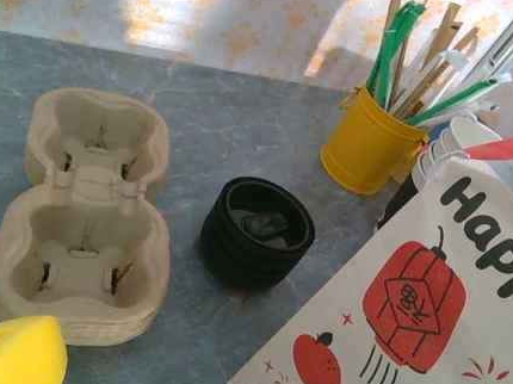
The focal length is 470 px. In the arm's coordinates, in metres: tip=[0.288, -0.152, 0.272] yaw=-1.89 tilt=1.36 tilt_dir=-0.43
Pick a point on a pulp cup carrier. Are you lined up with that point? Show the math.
Pulp cup carrier: at (81, 217)
Where the gripper would land if lowered straight down: below the image
Error right in the image ≈ -0.064 m
Error up in the image ≈ 0.178 m
Image right, in the arm's axes = (cos(yaw), sin(yaw)) = (cos(-1.89), sin(-1.89)) = (-0.314, -0.949)
Image up, in the arm's axes = (-sin(yaw), cos(yaw)) = (0.949, -0.314)
Move = error right · image right + error up · image up = -0.064 · (-0.314, -0.949) + 0.178 · (0.949, -0.314) = (0.189, 0.005) m
Target = tip + move = (0.288, -0.152) + (0.189, 0.005) = (0.477, -0.147) m
Distance to move = √(0.189² + 0.005²) = 0.189 m
Lined up (within 0.02 m)? 0.189 ≥ 0.02, so no
